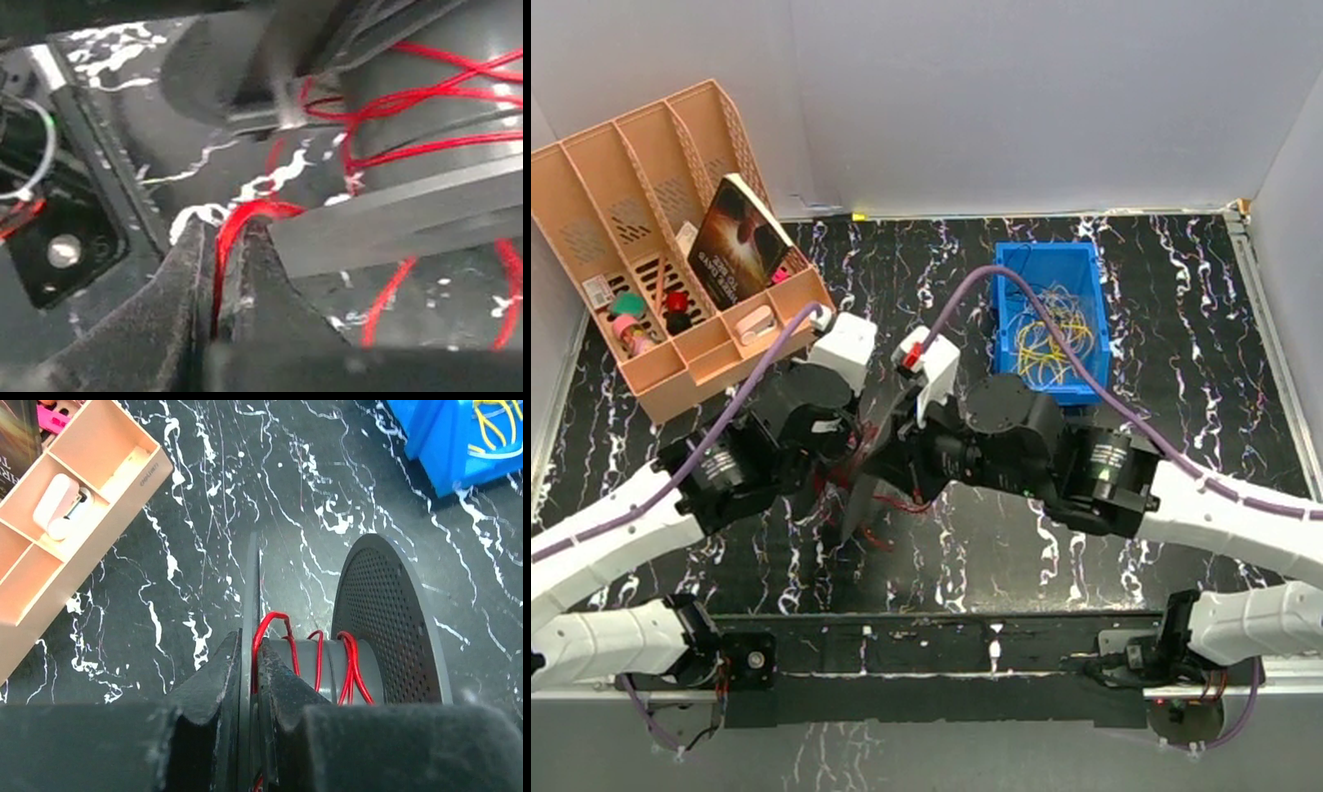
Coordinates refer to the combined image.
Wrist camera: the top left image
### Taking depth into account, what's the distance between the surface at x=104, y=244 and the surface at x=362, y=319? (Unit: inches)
around 6.3 in

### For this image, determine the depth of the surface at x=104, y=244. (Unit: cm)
around 46.3 cm

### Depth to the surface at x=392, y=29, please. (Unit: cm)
around 17.9 cm

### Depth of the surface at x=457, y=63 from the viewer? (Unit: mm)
around 190 mm

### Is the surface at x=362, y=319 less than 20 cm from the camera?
no

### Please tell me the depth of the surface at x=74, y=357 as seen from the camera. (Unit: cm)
around 8.3 cm

